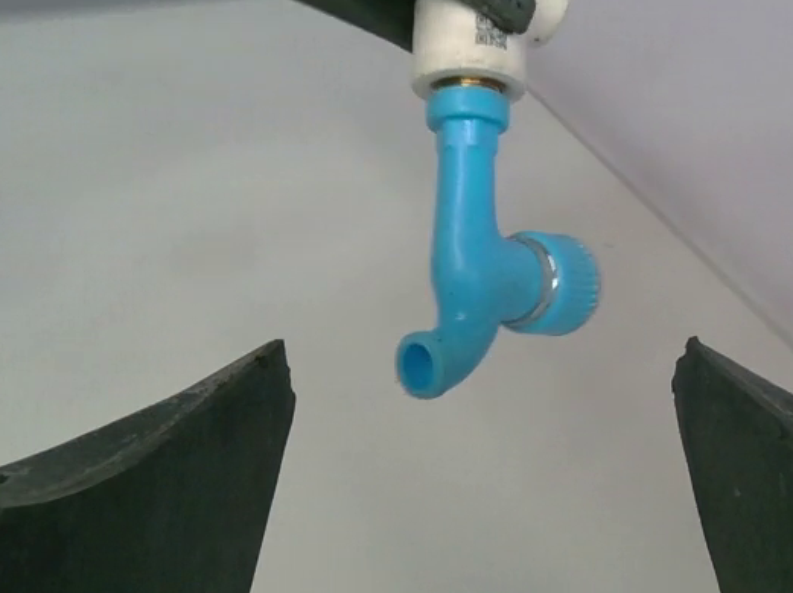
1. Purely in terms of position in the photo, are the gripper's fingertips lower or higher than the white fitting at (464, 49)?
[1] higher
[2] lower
2
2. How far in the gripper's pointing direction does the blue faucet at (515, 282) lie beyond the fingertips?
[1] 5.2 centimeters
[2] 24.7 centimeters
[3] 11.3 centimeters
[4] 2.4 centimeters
1
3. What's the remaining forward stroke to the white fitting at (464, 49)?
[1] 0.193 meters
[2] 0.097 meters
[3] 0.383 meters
2
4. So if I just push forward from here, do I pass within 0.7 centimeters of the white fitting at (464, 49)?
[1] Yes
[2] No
2
